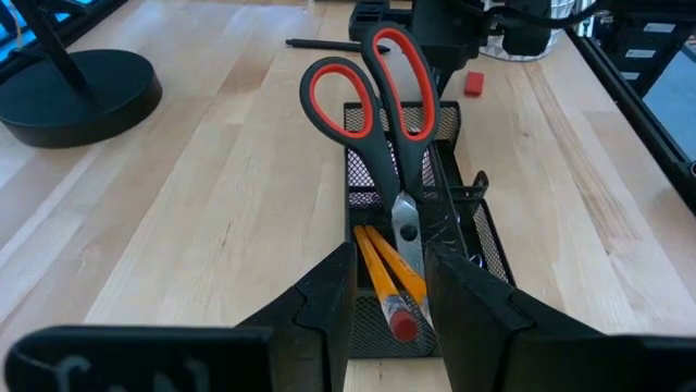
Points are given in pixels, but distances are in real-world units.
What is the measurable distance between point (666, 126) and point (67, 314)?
57.3 cm

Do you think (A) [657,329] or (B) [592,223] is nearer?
(A) [657,329]

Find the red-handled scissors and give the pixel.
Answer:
[381,99]

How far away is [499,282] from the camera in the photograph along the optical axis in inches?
2.97

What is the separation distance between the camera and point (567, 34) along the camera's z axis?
540 mm

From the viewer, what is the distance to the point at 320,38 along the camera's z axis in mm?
512

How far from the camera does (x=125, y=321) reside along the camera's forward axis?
0.232m

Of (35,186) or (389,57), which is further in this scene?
(389,57)

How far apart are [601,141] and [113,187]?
0.484m

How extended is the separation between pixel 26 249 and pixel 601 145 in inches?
20.81

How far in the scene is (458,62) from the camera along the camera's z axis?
0.284 m

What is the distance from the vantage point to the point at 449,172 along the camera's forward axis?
33.3 centimetres

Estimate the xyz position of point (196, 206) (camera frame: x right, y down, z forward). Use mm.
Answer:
(-132, 6, 299)

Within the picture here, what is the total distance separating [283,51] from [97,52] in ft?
0.732

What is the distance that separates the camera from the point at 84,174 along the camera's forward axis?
320 millimetres

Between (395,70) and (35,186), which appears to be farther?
(395,70)

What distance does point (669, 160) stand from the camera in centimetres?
34.1

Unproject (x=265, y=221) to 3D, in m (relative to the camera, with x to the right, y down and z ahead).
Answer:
(-0.070, 0.019, 0.291)
